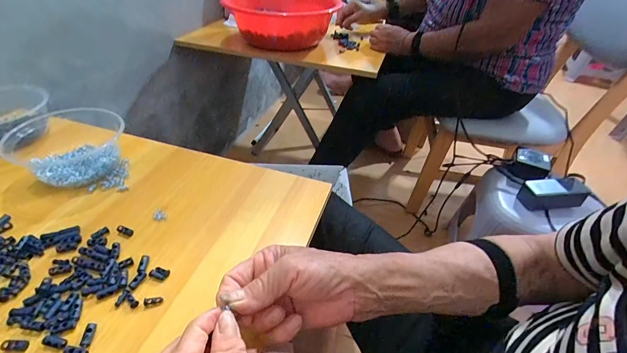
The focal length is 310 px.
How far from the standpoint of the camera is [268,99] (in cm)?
159.0

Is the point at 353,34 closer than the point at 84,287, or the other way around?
the point at 84,287

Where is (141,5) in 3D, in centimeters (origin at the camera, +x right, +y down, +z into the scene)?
(-55.4, -55.2, 101.4)

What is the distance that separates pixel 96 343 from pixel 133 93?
2.464 feet

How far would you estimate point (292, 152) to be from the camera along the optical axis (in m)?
1.388

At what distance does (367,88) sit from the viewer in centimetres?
106.1

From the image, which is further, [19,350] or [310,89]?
[310,89]

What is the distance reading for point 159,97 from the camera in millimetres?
941

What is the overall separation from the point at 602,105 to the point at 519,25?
0.352 m

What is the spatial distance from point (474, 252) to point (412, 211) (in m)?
0.817

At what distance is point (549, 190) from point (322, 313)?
0.694 meters

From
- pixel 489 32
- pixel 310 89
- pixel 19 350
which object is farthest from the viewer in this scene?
pixel 310 89

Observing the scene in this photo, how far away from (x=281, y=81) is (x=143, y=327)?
912 millimetres

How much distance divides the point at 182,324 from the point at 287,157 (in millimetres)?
1116

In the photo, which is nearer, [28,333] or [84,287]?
[28,333]

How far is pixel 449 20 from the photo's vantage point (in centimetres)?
77.5

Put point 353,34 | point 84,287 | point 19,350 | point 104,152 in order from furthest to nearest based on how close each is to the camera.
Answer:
point 353,34
point 104,152
point 84,287
point 19,350

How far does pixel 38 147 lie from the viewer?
1.604 feet

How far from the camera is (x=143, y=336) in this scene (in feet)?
0.916

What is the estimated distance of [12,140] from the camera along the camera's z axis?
0.387m

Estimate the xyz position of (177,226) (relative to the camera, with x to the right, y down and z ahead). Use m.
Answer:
(-0.164, 0.061, 0.379)

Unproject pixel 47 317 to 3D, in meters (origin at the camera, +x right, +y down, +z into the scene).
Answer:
(-0.241, 0.127, 0.284)

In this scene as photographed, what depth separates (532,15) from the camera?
67.9 cm
